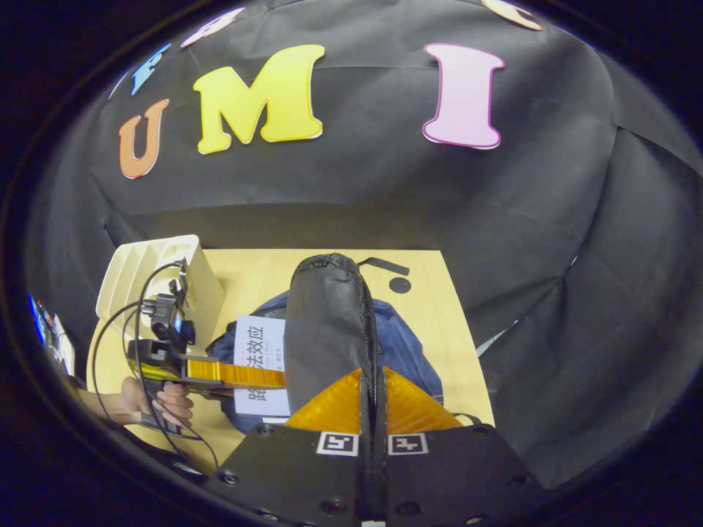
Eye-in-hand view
depth excess of point (345, 170) over point (312, 406):
44.1 cm.
point (294, 219) depth value:
65.0 cm.
excess range of point (552, 345) relative to point (455, 427):
50.7 cm.
viewer distance to point (397, 425):
7.2 cm.
point (411, 163) range from camera:
49.2 cm.
